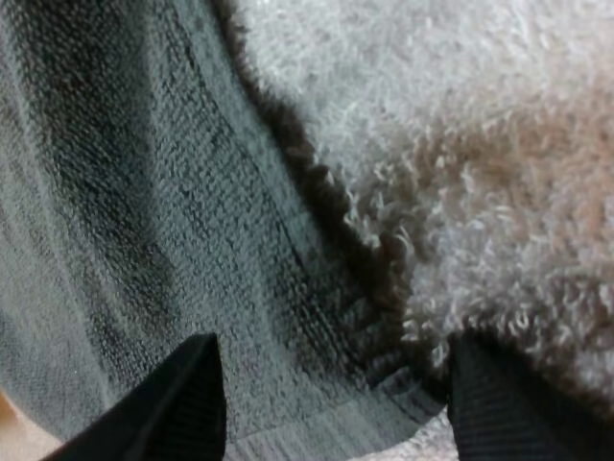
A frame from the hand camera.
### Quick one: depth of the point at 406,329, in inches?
Around 5.1 in.

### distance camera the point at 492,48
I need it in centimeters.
10.0 cm or so.

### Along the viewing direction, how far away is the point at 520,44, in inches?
Estimated at 3.8 in.

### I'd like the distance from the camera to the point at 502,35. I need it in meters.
0.098 m from the camera.

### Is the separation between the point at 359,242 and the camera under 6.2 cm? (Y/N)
N

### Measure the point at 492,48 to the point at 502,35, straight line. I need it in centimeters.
It comes to 0.3 cm.

